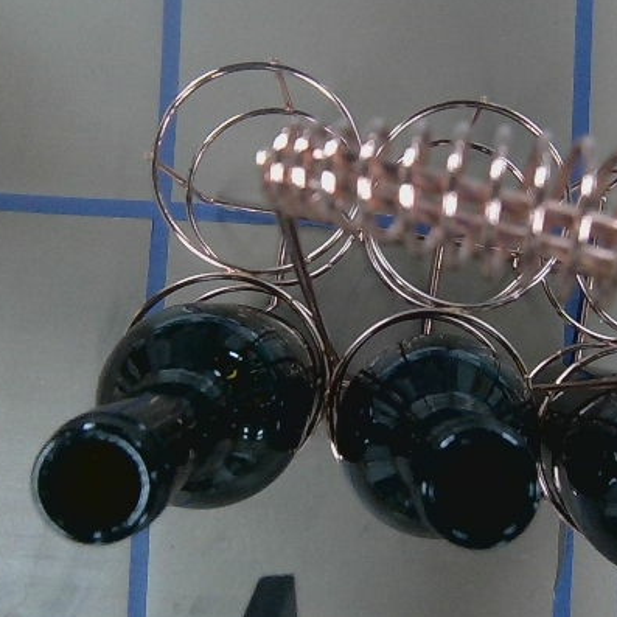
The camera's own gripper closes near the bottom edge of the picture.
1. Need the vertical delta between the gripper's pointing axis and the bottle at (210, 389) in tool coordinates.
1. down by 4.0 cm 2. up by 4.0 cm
2
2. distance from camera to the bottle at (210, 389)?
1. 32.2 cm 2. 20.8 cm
2
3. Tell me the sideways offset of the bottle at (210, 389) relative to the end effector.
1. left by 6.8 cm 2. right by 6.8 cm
1
